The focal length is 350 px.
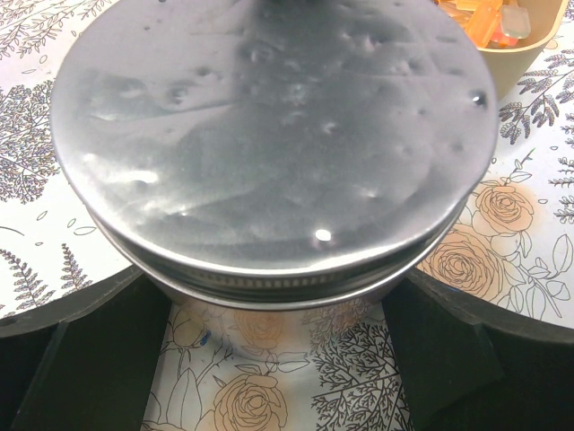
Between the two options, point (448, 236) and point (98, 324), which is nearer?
point (98, 324)

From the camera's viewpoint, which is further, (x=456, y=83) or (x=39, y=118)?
(x=39, y=118)

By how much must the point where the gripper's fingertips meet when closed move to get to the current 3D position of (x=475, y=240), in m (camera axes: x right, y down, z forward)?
(0.088, -0.008, 0.006)

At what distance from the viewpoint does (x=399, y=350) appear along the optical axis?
118 millimetres

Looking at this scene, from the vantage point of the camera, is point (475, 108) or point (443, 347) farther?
point (443, 347)

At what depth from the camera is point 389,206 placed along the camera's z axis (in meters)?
0.056

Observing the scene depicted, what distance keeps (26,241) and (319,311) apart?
0.489 feet

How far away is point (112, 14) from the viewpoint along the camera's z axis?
0.233 ft

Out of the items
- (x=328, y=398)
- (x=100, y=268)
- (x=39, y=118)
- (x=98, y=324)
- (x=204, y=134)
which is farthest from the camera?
(x=39, y=118)

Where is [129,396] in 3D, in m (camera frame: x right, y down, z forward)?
(-0.043, 0.051, 0.100)

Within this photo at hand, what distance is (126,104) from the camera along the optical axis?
6.2 cm

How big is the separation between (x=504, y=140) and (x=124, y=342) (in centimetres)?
19.4

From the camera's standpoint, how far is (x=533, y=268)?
0.490 ft

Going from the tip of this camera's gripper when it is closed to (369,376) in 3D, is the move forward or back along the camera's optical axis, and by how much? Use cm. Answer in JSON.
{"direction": "back", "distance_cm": 1.9}

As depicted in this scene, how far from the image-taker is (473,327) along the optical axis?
0.244ft

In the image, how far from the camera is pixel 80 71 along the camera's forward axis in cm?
6.5

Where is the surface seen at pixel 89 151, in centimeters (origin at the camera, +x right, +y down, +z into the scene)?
(-3.2, -1.1, 5.8)

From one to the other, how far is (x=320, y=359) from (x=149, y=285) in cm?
6.9

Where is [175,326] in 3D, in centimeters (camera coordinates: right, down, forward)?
(-4.1, 4.2, 13.9)

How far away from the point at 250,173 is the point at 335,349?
0.099 meters

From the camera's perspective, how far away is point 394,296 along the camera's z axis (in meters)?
0.125

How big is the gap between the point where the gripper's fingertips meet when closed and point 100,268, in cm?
7.6

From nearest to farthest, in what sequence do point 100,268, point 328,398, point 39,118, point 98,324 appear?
point 98,324 < point 328,398 < point 100,268 < point 39,118

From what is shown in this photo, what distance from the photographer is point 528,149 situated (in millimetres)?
177

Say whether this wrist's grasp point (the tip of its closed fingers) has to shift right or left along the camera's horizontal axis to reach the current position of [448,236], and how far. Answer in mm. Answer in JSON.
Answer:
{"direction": "right", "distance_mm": 77}

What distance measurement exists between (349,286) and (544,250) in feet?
0.456

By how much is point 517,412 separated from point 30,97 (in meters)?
0.248
